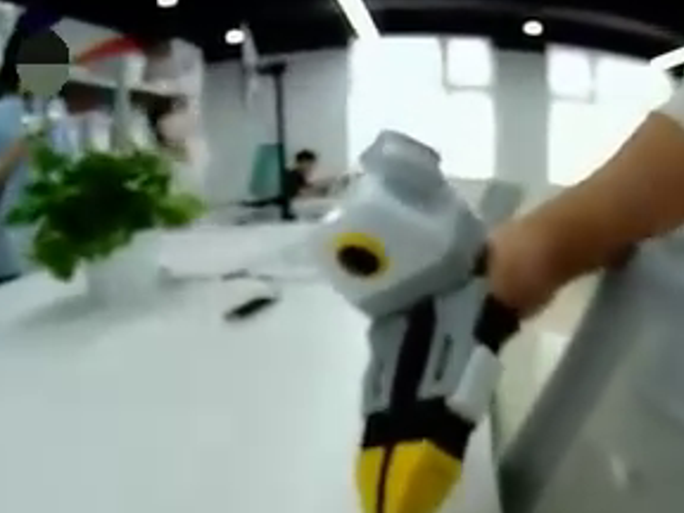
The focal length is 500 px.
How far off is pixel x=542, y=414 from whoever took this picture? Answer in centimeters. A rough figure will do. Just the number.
34
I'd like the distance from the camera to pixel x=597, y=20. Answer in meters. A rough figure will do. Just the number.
4.03
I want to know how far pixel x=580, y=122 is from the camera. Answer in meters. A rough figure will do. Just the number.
4.85
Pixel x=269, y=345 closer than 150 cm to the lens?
Yes
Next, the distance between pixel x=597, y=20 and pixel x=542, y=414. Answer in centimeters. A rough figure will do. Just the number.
499
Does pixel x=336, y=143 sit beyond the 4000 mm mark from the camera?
Yes
